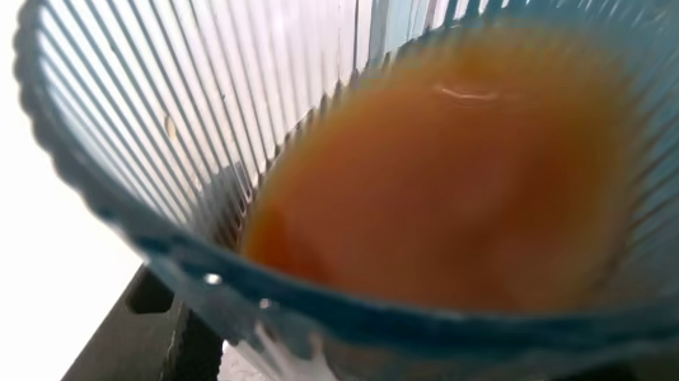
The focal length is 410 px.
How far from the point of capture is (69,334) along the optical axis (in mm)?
312

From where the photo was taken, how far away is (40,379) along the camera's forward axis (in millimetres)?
316

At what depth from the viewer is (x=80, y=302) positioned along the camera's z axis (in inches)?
12.11

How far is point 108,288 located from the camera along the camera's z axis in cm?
31.2

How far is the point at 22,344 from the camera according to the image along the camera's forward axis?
30.4 centimetres

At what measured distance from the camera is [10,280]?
11.78 inches
